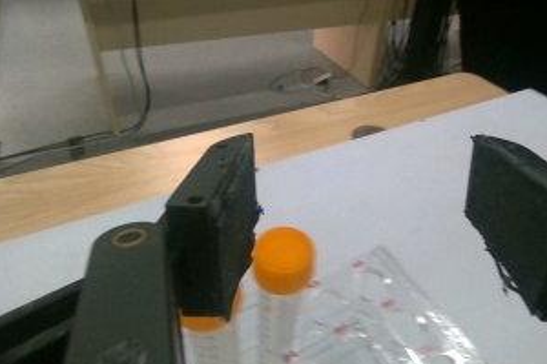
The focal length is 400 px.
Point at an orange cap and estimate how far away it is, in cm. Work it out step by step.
Position in the image: (283, 253)
Opposite edges: (283, 228), (283, 293)
Size in pixels = 293 - 228 = 65 px
Physical size ≈ 2.1 cm
Depth = focal length * physical size / size in pixels = 400 * 2.1 / 65 = 12.9 cm
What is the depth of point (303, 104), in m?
1.799
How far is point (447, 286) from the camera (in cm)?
26.8
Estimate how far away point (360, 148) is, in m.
0.388
